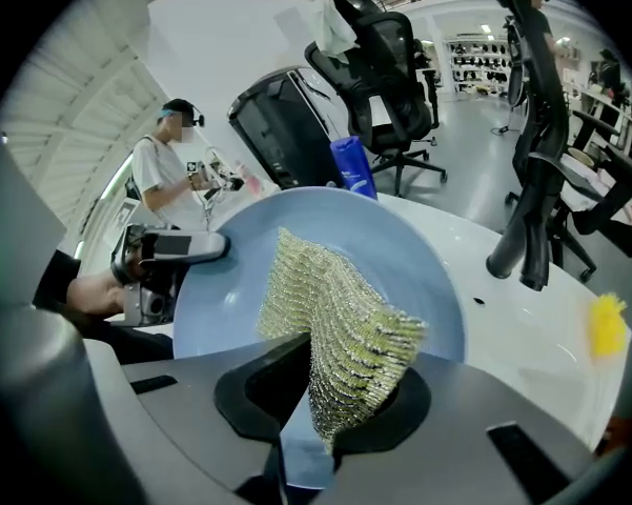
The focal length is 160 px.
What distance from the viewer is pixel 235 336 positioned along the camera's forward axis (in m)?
0.15

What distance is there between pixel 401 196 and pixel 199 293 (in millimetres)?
1183

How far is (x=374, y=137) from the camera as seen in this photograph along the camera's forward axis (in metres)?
0.77

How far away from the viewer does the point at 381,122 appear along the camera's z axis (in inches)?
26.41

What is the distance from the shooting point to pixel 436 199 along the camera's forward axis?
0.87m

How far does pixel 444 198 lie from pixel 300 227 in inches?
45.45

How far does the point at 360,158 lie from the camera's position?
222 mm

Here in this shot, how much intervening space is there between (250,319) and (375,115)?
1008 millimetres

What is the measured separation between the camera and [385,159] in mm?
1260

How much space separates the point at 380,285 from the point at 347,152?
0.21m

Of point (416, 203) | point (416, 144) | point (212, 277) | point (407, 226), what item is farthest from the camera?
point (416, 144)

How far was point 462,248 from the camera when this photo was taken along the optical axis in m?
0.21

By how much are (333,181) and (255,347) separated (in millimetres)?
1414

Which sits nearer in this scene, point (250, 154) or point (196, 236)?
point (196, 236)

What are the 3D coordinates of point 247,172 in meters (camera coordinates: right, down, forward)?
(-0.325, -0.380, 0.682)

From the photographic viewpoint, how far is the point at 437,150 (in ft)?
3.64

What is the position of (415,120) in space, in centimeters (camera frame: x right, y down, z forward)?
(50.8, -69.8, 60.1)

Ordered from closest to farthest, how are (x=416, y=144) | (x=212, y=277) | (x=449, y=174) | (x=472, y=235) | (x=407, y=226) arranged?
1. (x=407, y=226)
2. (x=212, y=277)
3. (x=472, y=235)
4. (x=449, y=174)
5. (x=416, y=144)

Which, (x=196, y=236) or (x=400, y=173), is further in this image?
(x=400, y=173)

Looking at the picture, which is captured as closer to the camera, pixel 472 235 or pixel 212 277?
pixel 212 277

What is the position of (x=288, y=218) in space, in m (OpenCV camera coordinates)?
(-0.027, -0.033, 0.153)

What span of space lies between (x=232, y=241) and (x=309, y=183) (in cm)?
118.8

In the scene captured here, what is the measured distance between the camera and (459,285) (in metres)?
0.19
